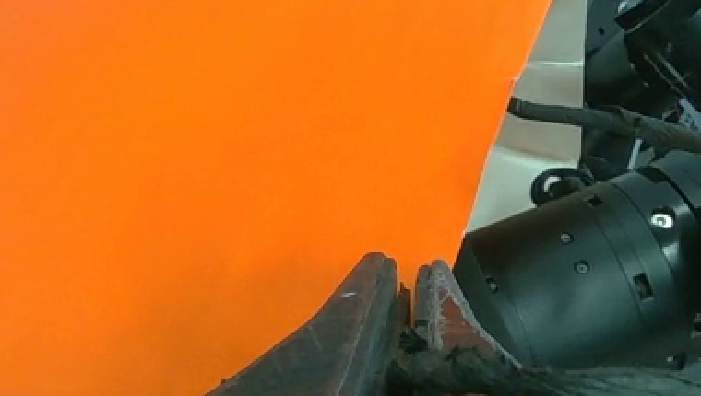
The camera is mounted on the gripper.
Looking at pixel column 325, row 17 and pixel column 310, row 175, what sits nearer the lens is pixel column 310, row 175.
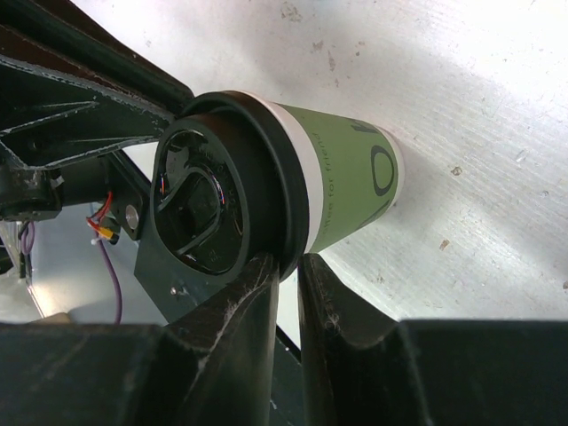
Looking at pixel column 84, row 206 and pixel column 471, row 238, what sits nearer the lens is pixel column 471, row 238.
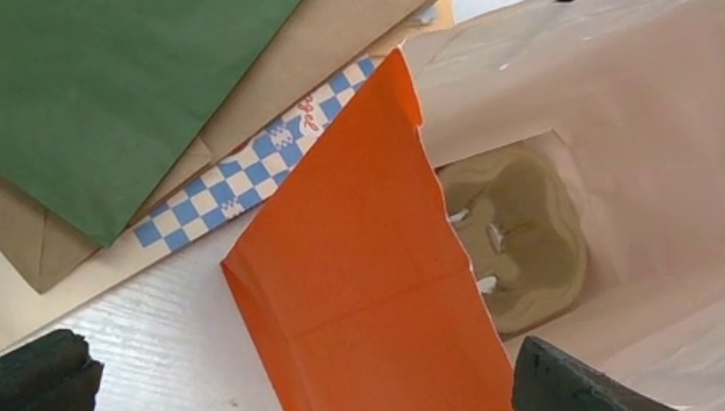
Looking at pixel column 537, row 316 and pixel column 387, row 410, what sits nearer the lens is pixel column 387, row 410.
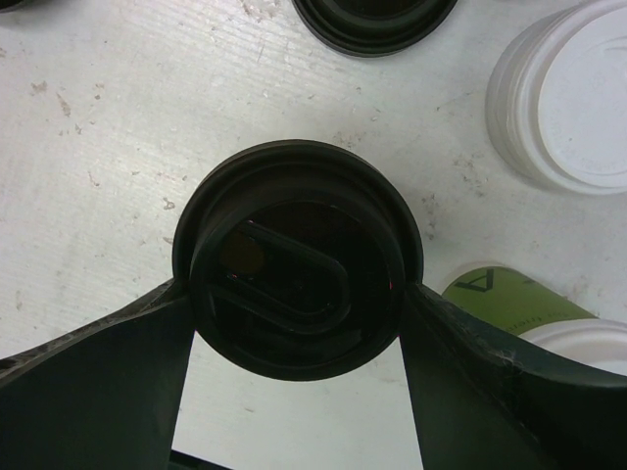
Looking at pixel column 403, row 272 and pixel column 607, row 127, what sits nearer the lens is pixel column 403, row 272.
